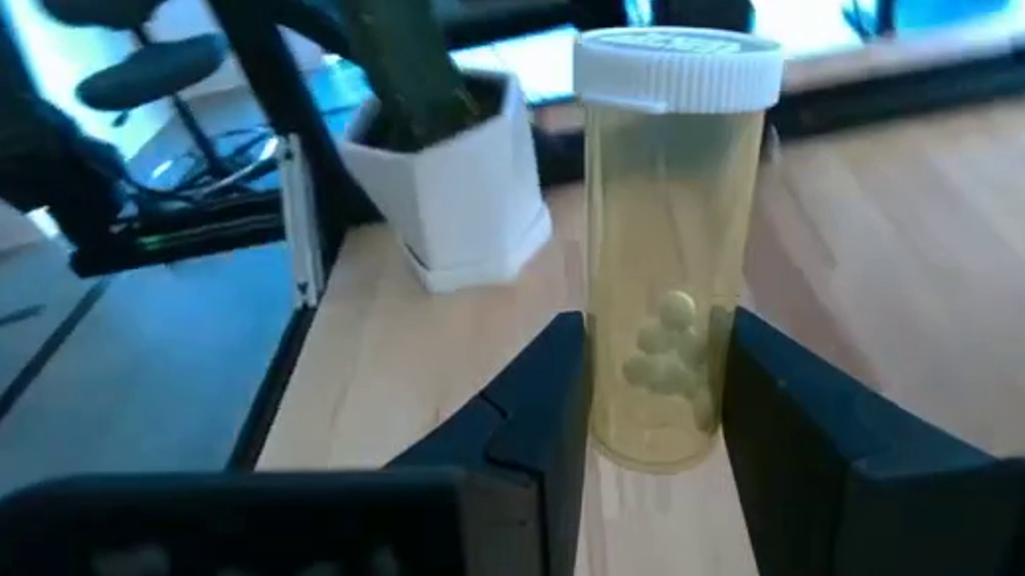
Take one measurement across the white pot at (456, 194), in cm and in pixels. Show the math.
Physical size ≈ 12.3 cm
Opposite edges: (382, 213), (533, 159)
Apparent size = √((533 − 382)² + (213 − 159)²) = 160 px
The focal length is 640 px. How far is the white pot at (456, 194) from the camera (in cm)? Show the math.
Distance = focal length × physical size ÷ apparent size = 640 × 12.3 ÷ 160 = 49.2 cm
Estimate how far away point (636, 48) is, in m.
0.079
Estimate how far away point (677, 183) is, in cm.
8.4
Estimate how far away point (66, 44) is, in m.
2.487
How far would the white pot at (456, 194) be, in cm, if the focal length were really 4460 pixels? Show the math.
Distance = focal length × physical size ÷ apparent size = 4460 × 12.3 ÷ 160 = 342.9 cm
